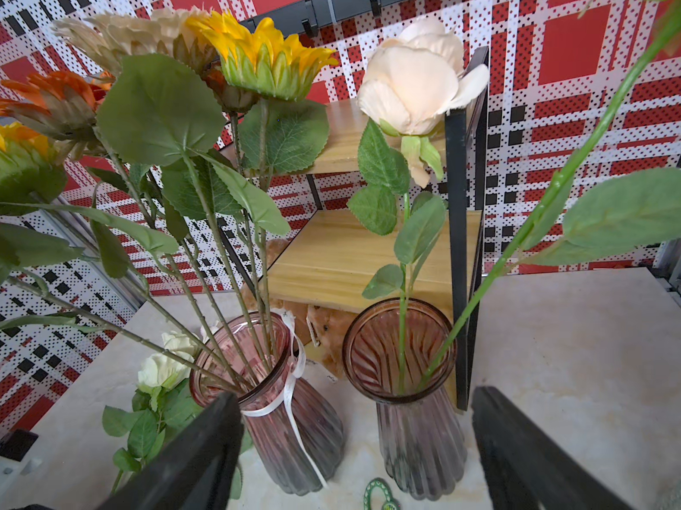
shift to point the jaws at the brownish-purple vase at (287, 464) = left by 7.7 cm and down by 25.9 cm
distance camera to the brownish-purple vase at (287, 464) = 32.3 cm
